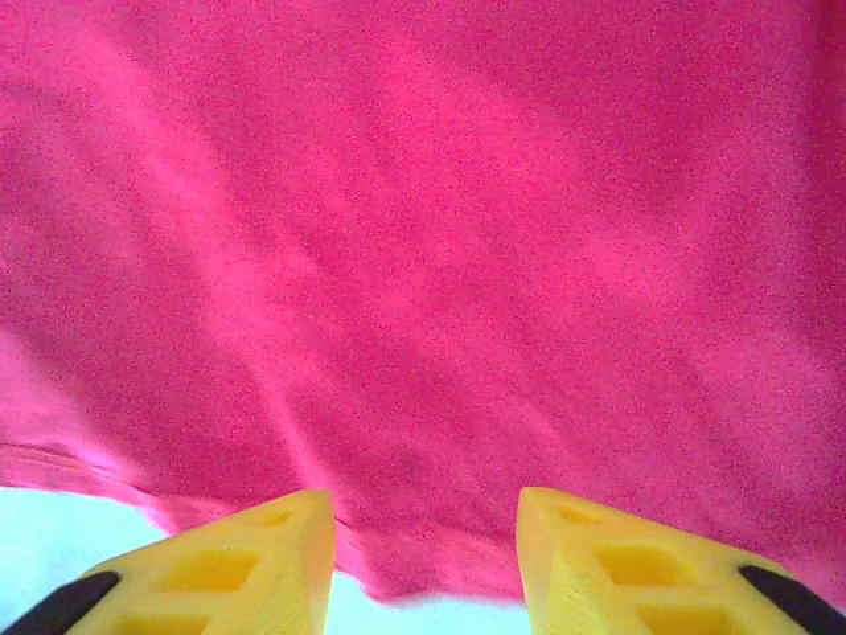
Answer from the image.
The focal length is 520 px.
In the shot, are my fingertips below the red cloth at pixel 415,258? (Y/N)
Y.
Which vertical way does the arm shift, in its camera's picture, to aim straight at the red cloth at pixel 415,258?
Up in the wrist-cam view.
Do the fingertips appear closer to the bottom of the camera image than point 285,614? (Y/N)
N.
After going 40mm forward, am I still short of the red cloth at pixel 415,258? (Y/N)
Y.
